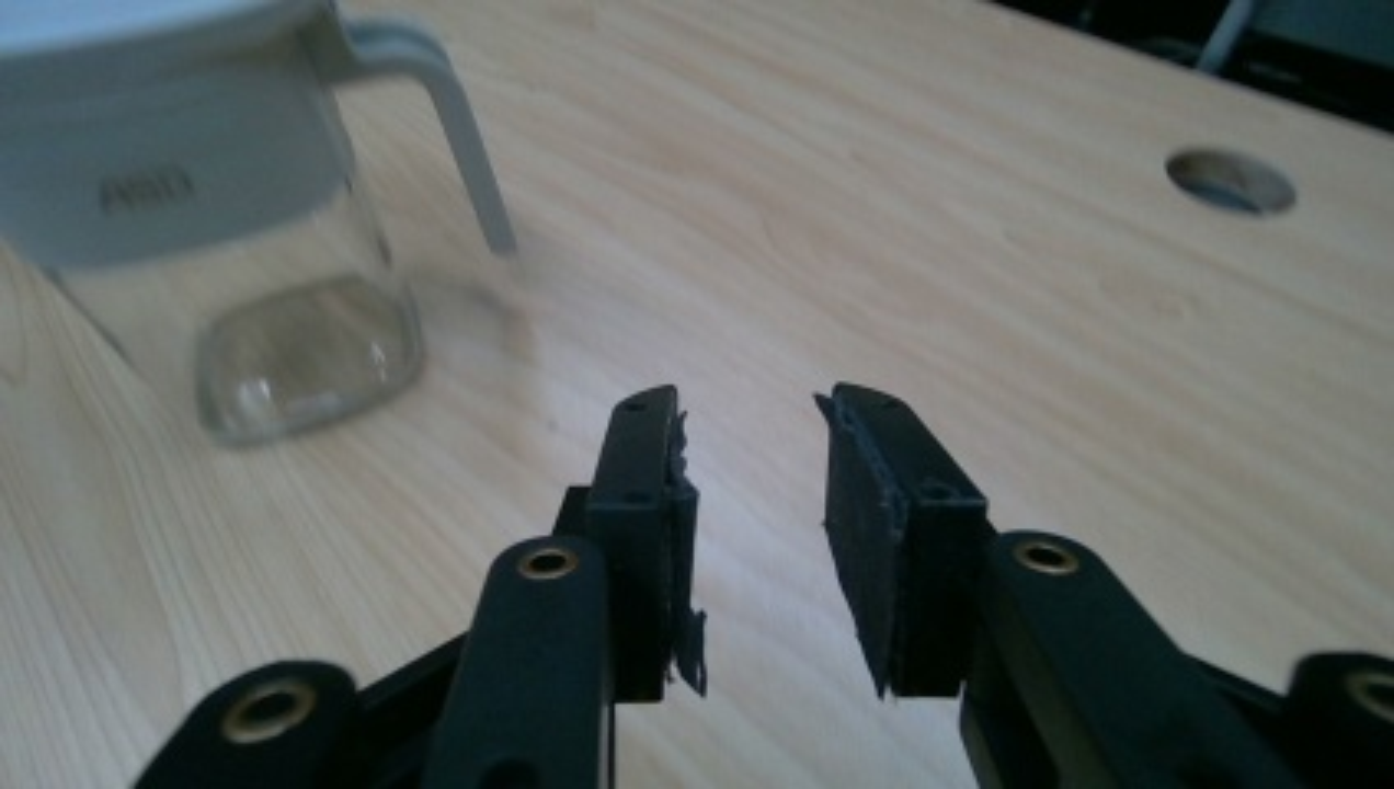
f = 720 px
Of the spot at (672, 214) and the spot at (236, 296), the spot at (672, 214) is lower.
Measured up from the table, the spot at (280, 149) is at 8.2 centimeters.
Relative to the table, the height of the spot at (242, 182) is 7.8 centimeters.
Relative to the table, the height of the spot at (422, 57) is 8.7 centimeters.
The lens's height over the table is 17.4 centimeters.
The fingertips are 8.1 centimeters off the table.
